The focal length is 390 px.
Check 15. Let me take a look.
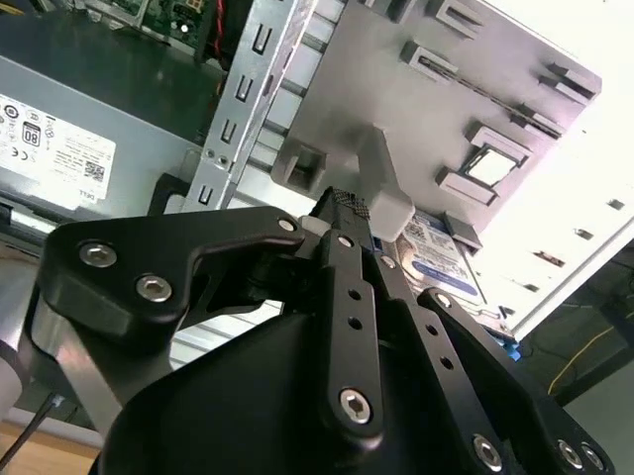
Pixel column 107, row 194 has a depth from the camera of 22.1 centimeters.
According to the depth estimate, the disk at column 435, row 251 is 32.1 centimeters from the camera.
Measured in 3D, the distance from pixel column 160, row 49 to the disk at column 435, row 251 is 26.5 centimeters.
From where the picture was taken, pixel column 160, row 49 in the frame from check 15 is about 29.3 centimeters away.
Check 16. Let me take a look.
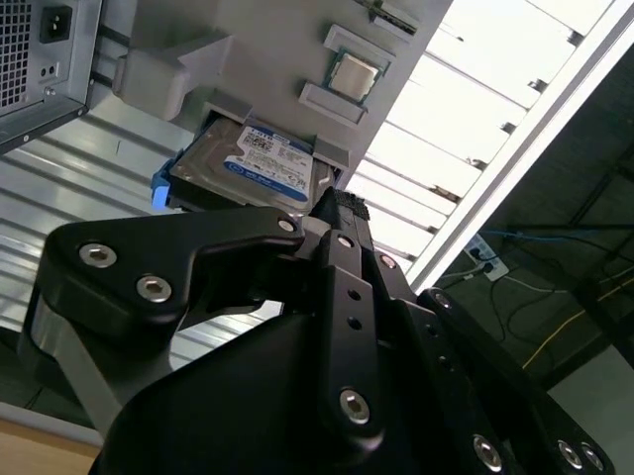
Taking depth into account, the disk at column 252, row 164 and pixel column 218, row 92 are 10.5 centimeters apart.
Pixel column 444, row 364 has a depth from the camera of 8.5 centimeters.
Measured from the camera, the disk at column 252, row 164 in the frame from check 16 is 26.7 centimeters away.
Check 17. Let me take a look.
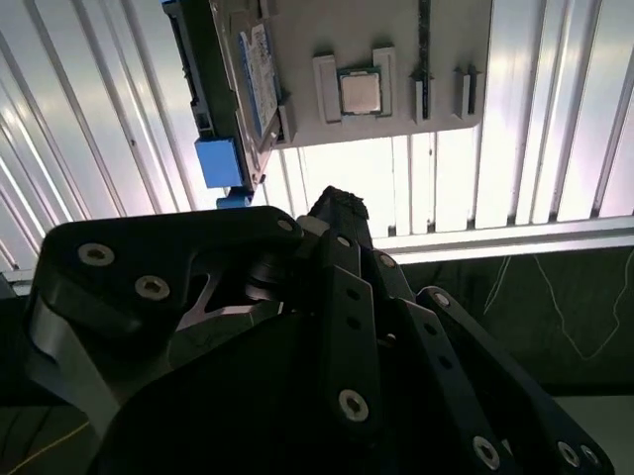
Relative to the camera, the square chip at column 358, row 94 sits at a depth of 32.2 centimeters.
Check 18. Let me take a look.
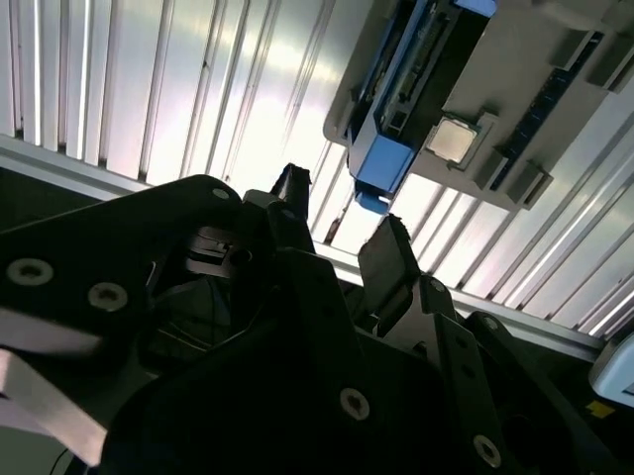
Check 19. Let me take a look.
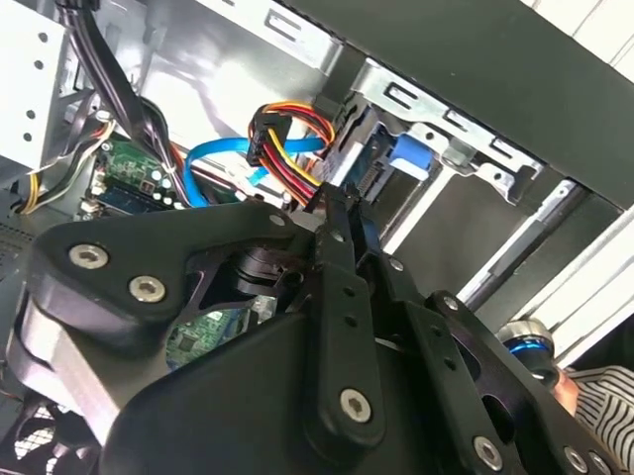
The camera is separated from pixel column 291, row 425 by 6.4 centimeters.
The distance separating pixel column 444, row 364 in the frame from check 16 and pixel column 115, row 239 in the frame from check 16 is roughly 7.4 centimeters.
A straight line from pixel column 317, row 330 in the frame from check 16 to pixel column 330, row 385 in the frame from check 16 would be 1.8 centimeters long.
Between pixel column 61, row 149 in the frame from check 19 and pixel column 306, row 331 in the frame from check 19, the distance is 23.2 centimeters.
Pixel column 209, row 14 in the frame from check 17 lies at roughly 17.4 centimeters from the camera.
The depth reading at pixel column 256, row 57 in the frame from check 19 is 28.8 centimeters.
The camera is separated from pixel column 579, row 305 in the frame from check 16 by 149.1 centimeters.
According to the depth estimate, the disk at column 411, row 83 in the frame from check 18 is 18.8 centimeters from the camera.
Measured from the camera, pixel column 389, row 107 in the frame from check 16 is 33.7 centimeters away.
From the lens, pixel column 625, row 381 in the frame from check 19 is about 63.1 centimeters away.
